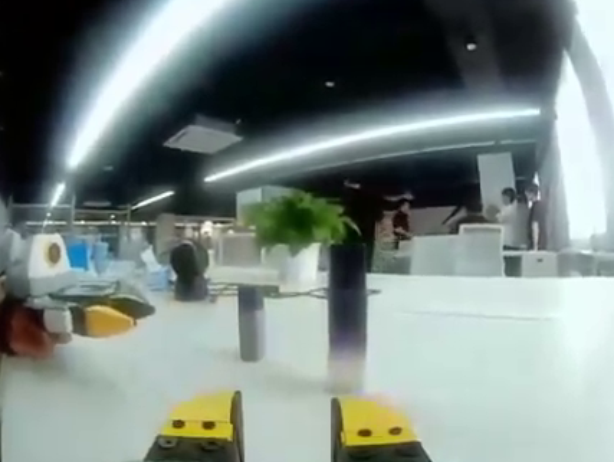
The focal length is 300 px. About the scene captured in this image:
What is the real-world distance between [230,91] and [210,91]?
0.227 m

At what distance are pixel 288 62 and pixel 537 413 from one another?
3.149 m

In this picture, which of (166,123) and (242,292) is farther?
(166,123)

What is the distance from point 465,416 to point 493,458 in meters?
0.055

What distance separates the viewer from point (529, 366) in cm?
22.5

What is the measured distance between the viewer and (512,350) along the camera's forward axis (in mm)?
277

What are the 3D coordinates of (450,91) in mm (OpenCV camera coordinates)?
(1709, -1682, 3077)

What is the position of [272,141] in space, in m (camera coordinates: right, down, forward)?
(-0.517, -1.360, 4.486)

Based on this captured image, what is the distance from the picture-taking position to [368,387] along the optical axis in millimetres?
235

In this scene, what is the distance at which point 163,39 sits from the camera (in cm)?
205.9

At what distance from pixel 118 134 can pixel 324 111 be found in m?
2.829

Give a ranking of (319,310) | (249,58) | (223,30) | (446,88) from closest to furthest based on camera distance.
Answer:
(319,310), (223,30), (249,58), (446,88)

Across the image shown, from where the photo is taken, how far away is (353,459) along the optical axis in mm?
62

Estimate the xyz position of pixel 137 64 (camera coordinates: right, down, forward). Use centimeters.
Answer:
(-160.3, -163.5, 227.6)

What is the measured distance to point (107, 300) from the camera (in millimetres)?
248

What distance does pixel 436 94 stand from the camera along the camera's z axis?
3.172 m

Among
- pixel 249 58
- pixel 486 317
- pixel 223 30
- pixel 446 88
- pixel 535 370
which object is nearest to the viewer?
pixel 535 370

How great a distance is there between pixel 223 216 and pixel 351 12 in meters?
4.026

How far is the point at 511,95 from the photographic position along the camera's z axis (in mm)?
2924

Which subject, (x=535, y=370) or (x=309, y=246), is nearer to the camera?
(x=535, y=370)

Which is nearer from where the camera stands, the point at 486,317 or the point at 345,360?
the point at 345,360

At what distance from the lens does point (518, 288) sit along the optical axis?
2.232ft

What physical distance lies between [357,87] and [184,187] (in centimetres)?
355.8
